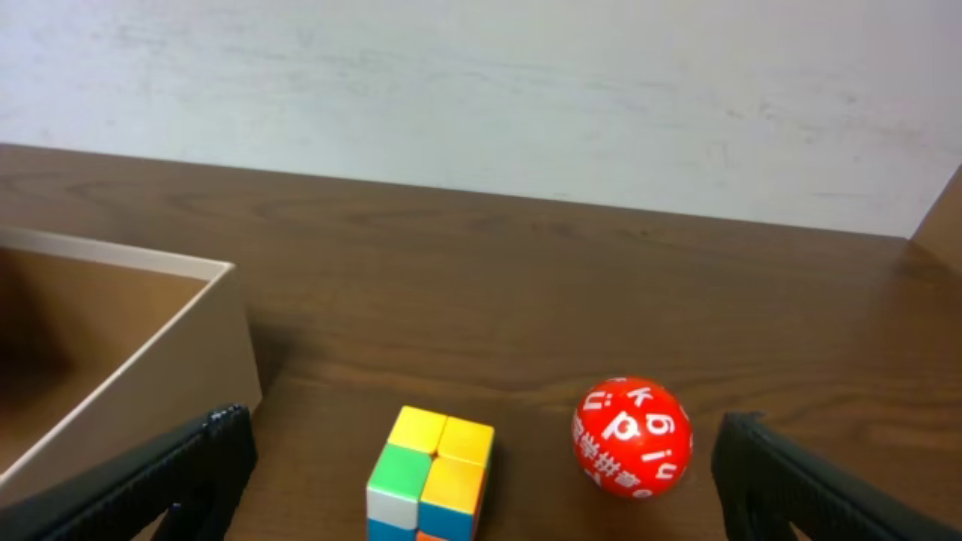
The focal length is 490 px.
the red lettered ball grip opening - 0.059 m
